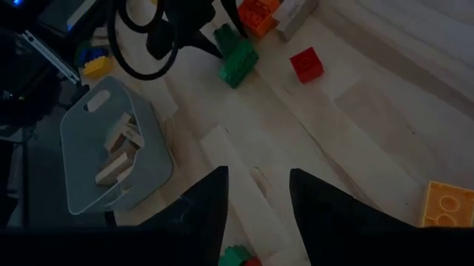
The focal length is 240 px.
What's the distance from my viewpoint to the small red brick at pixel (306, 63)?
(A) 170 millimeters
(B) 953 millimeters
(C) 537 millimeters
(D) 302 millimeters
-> D
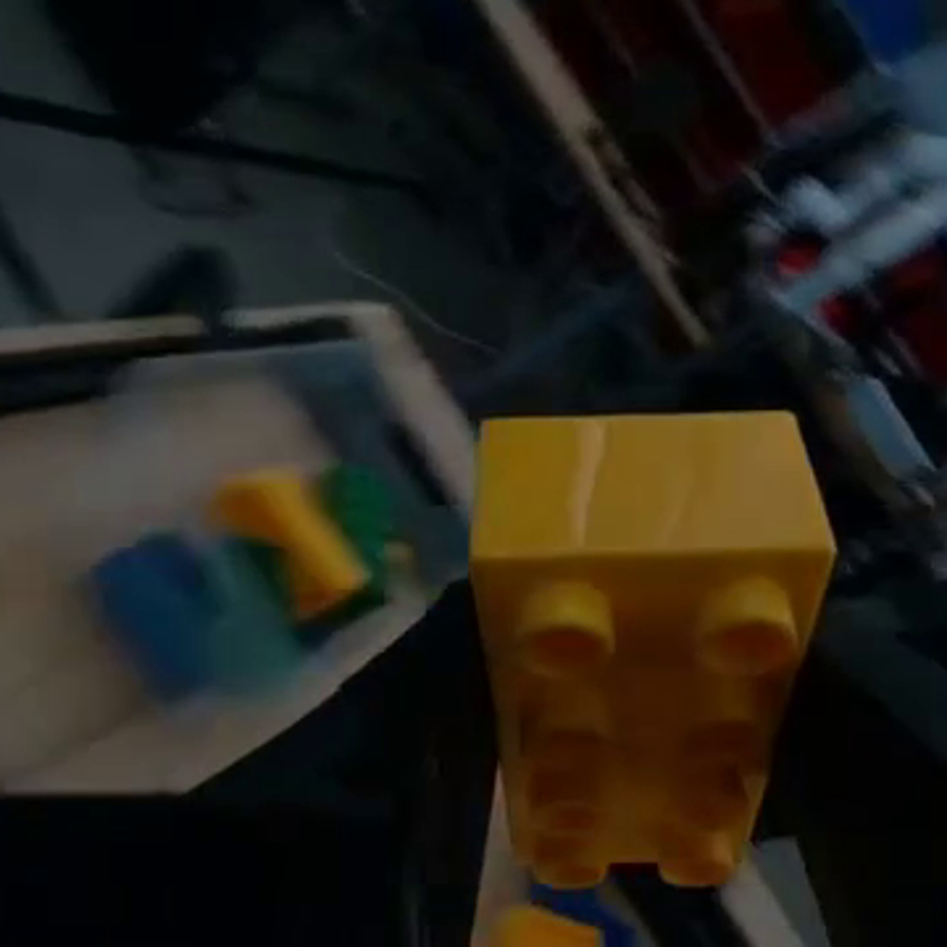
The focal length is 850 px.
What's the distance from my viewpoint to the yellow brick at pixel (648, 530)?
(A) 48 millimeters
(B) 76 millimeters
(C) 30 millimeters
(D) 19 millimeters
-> B
